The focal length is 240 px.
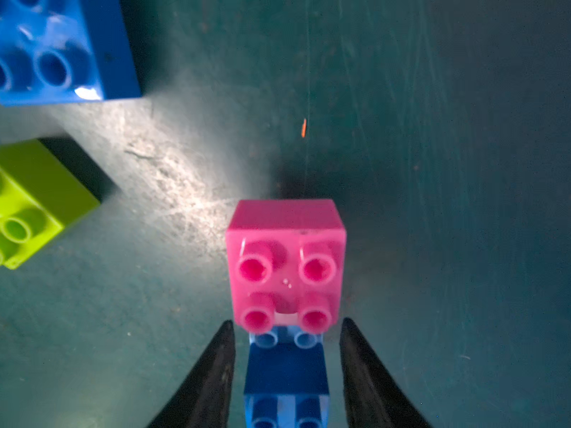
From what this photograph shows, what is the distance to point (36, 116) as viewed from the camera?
0.284ft

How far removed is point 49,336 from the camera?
129 mm

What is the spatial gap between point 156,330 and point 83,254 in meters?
0.052

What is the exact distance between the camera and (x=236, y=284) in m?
0.070

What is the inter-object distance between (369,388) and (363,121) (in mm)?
79

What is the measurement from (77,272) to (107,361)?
0.058m

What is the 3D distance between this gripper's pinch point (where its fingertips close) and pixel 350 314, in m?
0.047

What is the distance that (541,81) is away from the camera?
0.282 ft

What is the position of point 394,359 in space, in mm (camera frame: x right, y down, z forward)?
(62, 77, 141)

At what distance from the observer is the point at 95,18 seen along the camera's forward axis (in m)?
0.063

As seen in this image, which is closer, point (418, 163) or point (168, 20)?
point (168, 20)

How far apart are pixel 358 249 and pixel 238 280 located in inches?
2.48

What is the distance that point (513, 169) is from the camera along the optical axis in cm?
9.8

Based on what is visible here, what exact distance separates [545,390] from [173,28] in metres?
0.265

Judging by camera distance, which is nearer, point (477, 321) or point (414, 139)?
point (414, 139)

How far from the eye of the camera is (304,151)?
93mm

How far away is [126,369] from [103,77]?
14.8 cm

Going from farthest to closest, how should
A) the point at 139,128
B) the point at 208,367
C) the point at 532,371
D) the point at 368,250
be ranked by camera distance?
the point at 532,371
the point at 368,250
the point at 139,128
the point at 208,367

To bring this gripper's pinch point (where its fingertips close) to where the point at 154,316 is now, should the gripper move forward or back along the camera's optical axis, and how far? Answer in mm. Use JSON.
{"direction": "forward", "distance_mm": 29}

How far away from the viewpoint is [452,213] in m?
0.105

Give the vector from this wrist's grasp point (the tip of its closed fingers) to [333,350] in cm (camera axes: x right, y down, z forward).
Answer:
(2.8, 2.3, 4.1)

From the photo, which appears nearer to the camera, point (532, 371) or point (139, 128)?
point (139, 128)

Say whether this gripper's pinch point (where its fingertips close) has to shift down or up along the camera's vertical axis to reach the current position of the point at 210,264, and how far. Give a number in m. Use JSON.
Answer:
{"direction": "up", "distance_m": 0.027}

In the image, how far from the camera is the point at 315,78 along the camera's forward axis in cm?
8.4

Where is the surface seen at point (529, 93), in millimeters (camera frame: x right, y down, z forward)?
(88, -41, 87)

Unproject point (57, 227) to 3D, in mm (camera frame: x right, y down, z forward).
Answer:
(-81, 5, 83)

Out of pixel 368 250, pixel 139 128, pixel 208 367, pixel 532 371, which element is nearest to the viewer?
pixel 208 367
